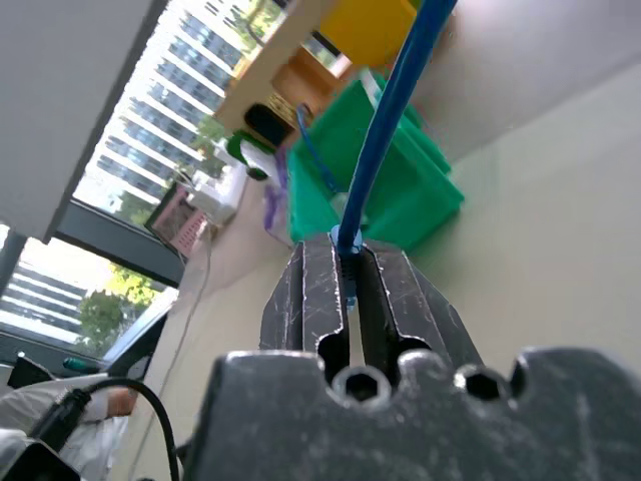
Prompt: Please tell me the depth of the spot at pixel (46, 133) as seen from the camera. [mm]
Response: Roughly 784mm.

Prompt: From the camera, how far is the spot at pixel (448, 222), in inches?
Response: It's 10.2in away.

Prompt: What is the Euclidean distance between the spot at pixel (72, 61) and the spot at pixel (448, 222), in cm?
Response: approx 74.6cm

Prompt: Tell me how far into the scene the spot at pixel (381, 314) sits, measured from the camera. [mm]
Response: Depth: 68mm.

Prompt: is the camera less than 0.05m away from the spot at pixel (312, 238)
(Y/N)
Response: N

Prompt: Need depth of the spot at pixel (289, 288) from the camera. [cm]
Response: Roughly 7.2cm.

